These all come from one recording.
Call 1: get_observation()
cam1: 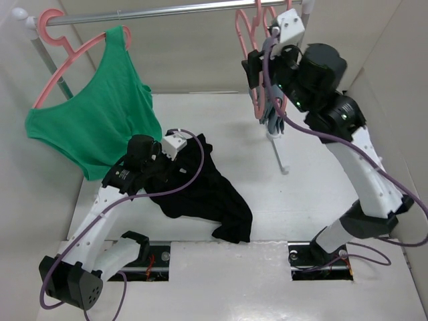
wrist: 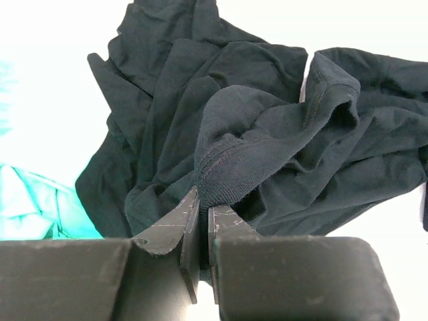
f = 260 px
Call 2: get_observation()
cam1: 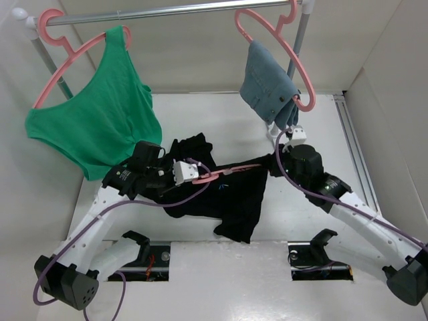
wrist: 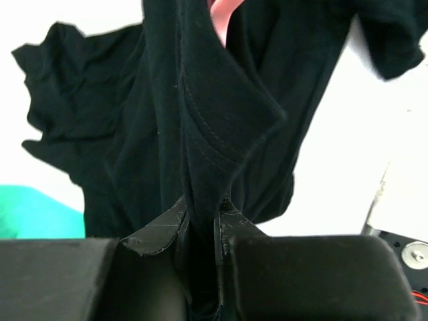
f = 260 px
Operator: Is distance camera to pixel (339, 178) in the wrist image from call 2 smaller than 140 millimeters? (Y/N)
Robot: N.
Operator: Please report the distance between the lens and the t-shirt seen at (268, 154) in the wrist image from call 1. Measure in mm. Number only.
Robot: 146
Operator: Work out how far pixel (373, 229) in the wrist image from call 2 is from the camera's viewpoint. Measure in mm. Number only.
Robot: 276
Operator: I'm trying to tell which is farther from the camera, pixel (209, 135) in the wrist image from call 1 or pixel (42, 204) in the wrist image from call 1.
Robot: pixel (42, 204) in the wrist image from call 1
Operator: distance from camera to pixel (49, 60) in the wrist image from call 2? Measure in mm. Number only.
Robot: 303
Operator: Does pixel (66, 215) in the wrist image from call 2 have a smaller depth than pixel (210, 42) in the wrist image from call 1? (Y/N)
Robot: N.
